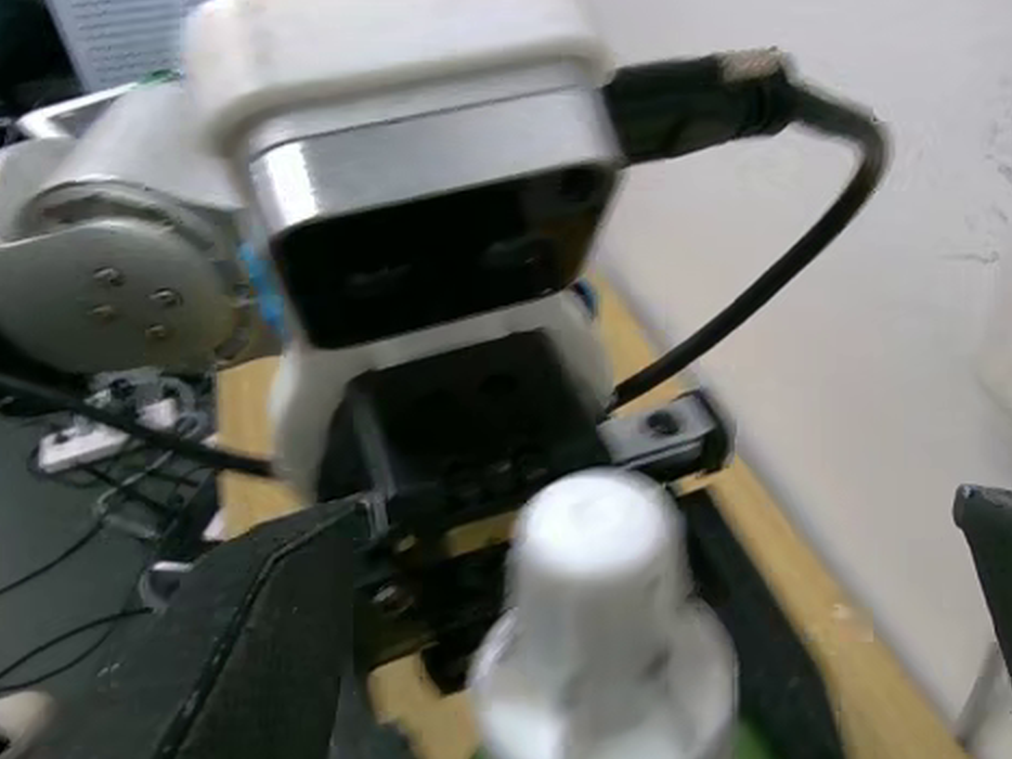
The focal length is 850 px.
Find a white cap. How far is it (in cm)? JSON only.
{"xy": [603, 677], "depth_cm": 9.1}
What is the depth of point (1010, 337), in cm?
24.0
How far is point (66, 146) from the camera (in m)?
0.209
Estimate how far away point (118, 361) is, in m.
0.221
